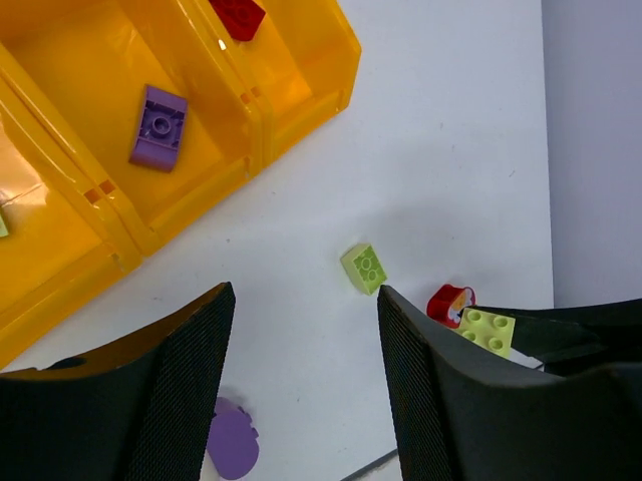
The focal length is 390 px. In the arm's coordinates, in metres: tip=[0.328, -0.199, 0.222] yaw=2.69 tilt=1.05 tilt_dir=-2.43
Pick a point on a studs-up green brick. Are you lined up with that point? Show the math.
Studs-up green brick: pixel (364, 270)
Where the gripper would land, going straight down: (165, 271)
Gap right in the image ≈ 0.197 m
Gap up in the image ≈ 0.001 m
Image right, in the arm's axes = (cos(yaw), sin(yaw)) = (cos(2.69), sin(2.69)) = (-0.900, 0.436)
Image up, in the arm's axes = (-sin(yaw), cos(yaw)) = (-0.436, -0.900)
Move = gap right * image right + gap up * image up = 0.197 * (-0.900, 0.436) + 0.001 * (-0.436, -0.900) = (-0.178, 0.085) m
Goal = tip + move = (0.328, -0.199) + (-0.178, 0.085) = (0.150, -0.114) m
Distance to move = sqrt((-0.178)^2 + 0.085^2) = 0.197 m
Lined up (within 0.02 m)? 0.197 >= 0.02, so no
